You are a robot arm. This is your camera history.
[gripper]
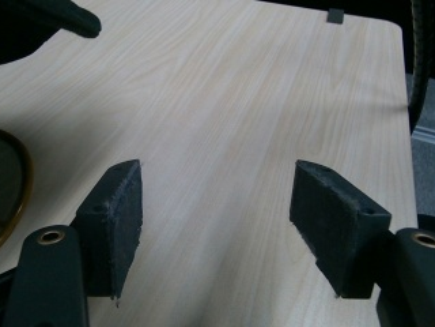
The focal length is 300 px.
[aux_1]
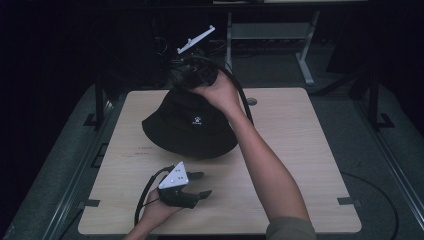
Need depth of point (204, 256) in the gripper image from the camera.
0.176 m.
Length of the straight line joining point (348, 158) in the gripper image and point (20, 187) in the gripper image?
0.245 m.
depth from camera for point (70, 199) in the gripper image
0.195 m.
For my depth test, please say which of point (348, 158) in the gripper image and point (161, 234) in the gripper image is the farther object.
Point (348, 158) in the gripper image.
